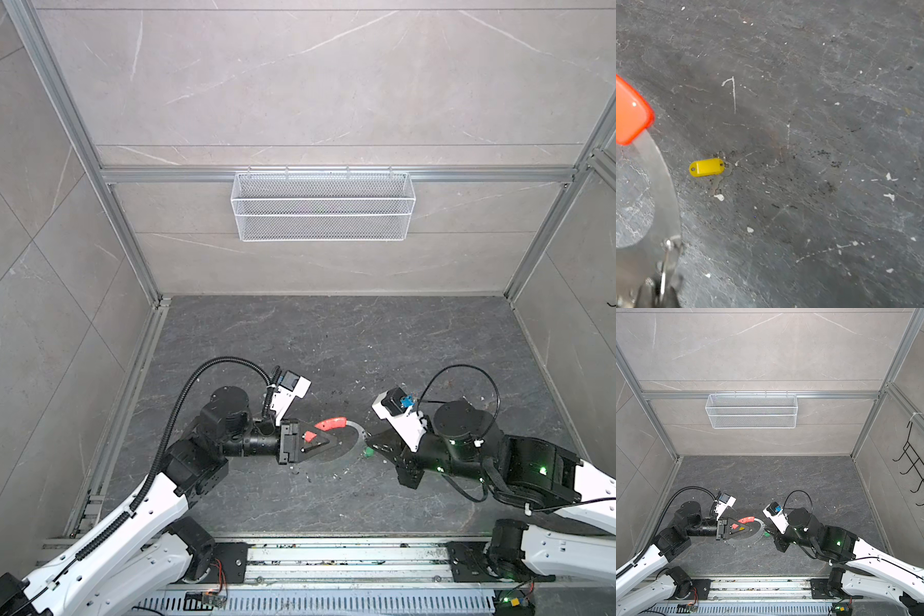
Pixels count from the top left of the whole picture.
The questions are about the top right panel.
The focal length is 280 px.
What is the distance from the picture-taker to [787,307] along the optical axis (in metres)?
0.337

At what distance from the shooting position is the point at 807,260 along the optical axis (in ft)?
1.191

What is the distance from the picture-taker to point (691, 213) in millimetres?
359

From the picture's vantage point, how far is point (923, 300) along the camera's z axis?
370mm

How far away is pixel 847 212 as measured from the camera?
39.8cm

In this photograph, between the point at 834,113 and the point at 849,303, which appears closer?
the point at 849,303

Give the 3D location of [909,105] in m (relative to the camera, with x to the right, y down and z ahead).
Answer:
(0.175, -0.064, 0.483)

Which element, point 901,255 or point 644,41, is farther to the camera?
point 644,41

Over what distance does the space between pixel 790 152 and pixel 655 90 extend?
0.230 m

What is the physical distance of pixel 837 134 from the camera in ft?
1.463

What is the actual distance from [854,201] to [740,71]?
23.9cm

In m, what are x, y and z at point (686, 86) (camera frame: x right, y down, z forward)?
(-0.133, -0.105, 0.449)

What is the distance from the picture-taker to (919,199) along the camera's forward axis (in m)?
0.420

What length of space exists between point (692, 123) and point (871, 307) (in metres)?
0.287

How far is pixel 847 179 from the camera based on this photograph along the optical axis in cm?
41.8

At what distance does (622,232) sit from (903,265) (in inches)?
12.52

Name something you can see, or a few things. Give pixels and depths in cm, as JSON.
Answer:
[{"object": "worktop", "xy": [883, 104], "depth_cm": 47.9}]

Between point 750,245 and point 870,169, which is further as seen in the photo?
point 870,169
